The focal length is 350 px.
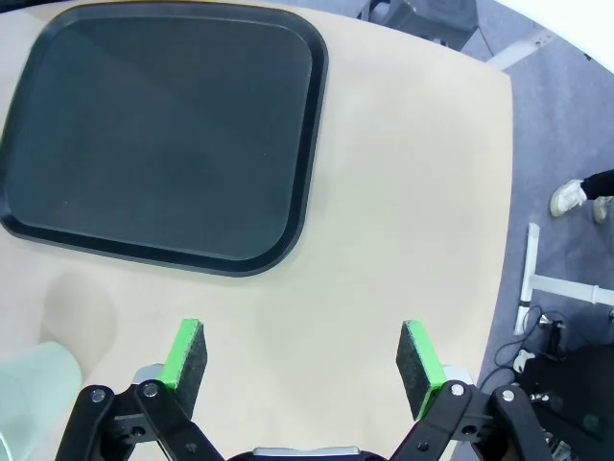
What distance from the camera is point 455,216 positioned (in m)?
0.344

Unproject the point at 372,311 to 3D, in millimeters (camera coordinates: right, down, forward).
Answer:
(63, 72, 335)

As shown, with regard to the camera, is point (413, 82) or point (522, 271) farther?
point (522, 271)

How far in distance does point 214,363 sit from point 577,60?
2.204 m

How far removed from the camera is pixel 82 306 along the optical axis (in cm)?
29.6

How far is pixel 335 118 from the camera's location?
32.3cm

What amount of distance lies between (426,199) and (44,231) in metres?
0.393

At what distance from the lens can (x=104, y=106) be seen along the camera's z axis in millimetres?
288

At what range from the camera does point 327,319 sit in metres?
0.329

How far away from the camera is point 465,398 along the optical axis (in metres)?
0.085

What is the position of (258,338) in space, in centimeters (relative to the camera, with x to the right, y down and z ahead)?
(-4.8, 9.5, 32.1)

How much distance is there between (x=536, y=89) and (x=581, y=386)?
1324 millimetres

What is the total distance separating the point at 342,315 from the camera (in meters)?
0.331

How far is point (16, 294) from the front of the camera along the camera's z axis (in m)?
0.283

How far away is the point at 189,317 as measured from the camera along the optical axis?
1.021 ft

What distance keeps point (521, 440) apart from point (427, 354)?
0.047m

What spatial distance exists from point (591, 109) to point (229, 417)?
83.53 inches

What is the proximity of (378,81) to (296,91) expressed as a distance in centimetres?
8.7

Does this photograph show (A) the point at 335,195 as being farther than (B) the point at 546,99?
No

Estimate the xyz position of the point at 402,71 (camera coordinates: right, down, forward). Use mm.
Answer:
(100, -177, 331)

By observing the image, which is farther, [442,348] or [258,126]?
[442,348]
